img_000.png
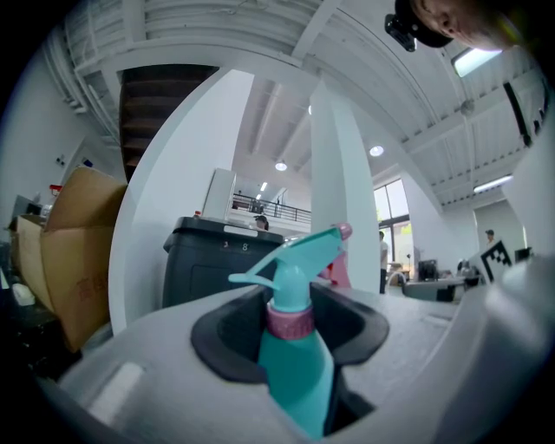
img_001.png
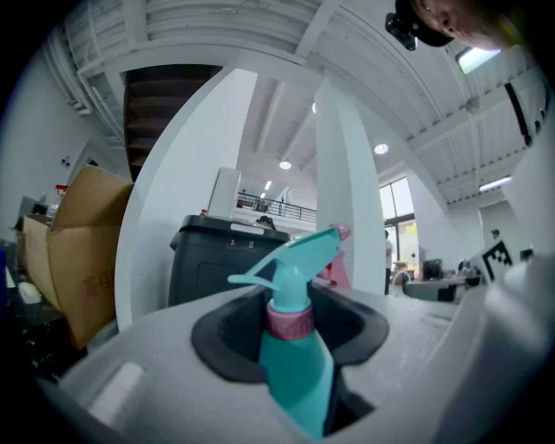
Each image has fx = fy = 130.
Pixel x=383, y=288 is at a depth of 16.1 inches.
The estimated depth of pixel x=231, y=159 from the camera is 83.3 inches.
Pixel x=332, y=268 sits 3.9 inches from the camera.
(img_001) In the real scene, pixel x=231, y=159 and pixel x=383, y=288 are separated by 99.7 inches, point to point.
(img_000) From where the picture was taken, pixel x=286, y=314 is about 3.0 inches away.
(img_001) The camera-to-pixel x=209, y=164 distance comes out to 41.8 inches.
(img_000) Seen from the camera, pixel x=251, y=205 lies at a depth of 216.7 inches.
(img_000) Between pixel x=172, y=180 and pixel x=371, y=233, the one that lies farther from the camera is pixel x=172, y=180.
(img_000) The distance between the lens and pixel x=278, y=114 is 160.3 inches.
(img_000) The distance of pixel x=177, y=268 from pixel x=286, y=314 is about 20.8 inches.
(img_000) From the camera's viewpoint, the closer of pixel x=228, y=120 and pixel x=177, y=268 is pixel x=177, y=268.
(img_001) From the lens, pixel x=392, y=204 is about 194.7 inches away.
